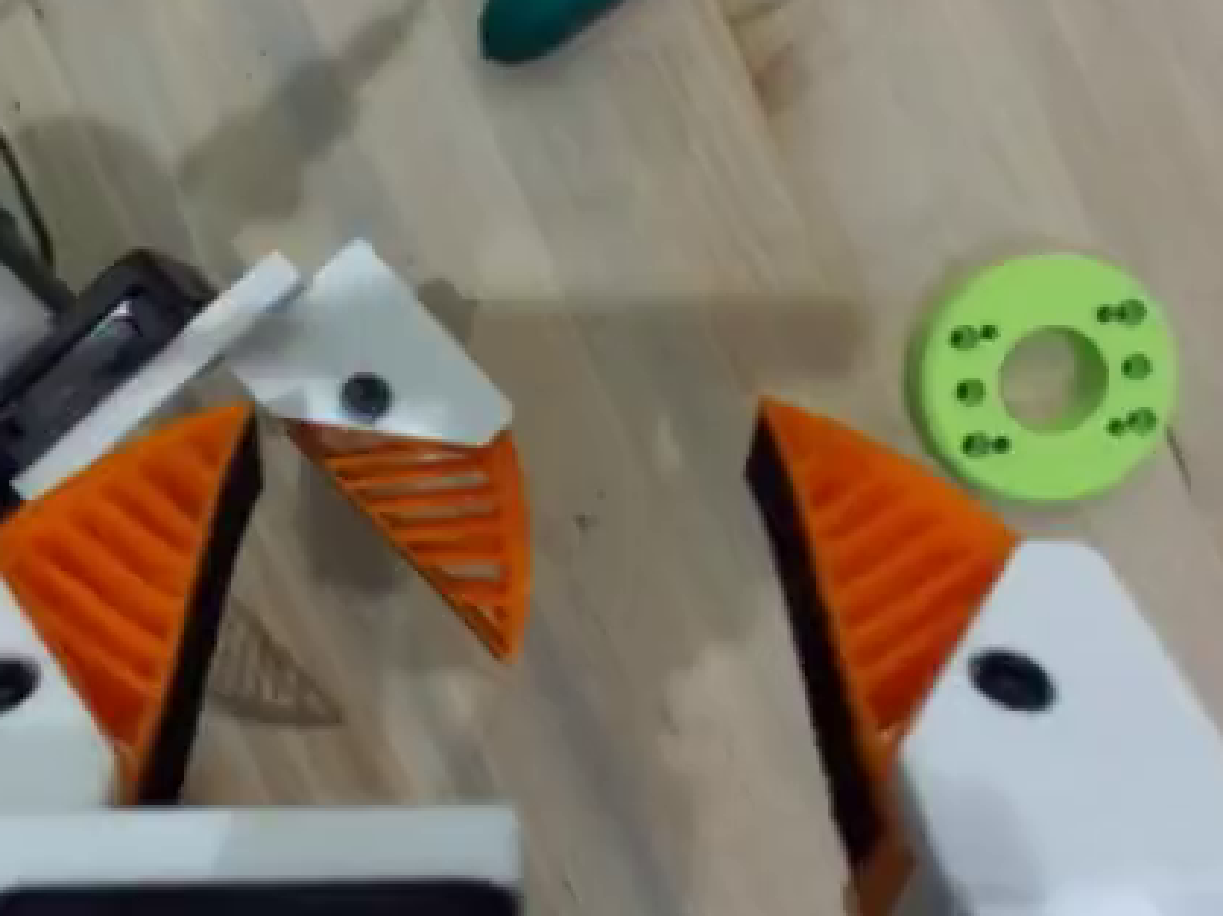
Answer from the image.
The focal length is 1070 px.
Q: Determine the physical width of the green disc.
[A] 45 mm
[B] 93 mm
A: [B] 93 mm
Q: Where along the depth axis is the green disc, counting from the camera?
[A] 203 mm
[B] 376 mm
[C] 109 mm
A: [B] 376 mm
